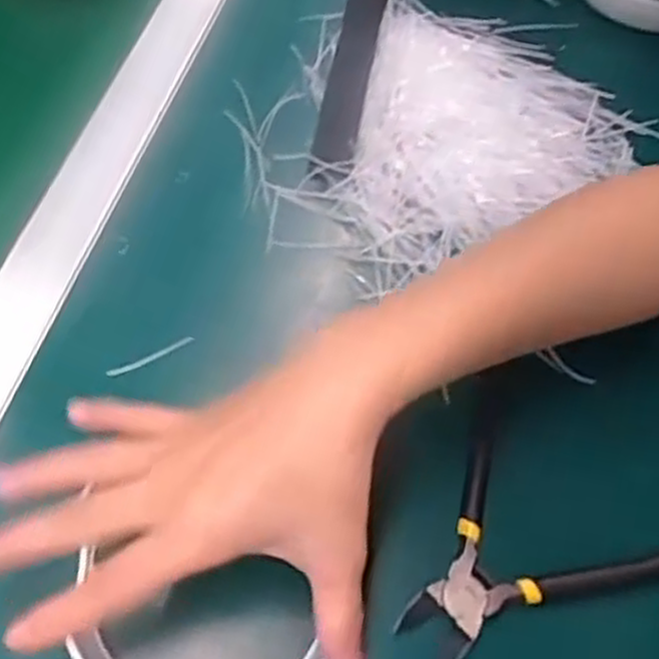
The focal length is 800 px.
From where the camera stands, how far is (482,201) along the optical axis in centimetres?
44.3

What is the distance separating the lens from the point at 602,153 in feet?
1.542

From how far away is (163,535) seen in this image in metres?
0.291

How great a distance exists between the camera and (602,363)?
0.402 meters

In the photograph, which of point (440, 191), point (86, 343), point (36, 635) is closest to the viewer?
point (36, 635)

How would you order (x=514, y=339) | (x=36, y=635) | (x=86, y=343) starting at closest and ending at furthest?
1. (x=36, y=635)
2. (x=514, y=339)
3. (x=86, y=343)

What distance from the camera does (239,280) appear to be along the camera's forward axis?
20.53 inches

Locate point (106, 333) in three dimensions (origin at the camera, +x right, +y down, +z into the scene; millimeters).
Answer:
(-147, 2, 522)

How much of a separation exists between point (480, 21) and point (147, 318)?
295mm

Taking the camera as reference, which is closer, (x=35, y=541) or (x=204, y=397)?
(x=35, y=541)

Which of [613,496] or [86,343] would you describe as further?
[86,343]

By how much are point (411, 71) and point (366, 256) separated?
0.438 ft

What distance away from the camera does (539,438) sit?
416 millimetres

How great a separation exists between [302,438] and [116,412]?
9.5 centimetres

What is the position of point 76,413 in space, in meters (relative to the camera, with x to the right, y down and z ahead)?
(-0.110, 0.036, 0.345)

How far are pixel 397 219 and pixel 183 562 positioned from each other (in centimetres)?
22.5

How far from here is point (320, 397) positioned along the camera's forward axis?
0.295 metres

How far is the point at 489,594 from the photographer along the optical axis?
1.151ft

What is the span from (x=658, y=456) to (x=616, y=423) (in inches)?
0.91

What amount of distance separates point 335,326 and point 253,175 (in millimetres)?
173

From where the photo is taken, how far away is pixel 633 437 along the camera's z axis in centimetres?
40.5

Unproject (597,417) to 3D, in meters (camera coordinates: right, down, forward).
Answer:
(0.130, 0.041, 0.409)

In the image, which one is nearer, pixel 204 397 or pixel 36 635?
pixel 36 635
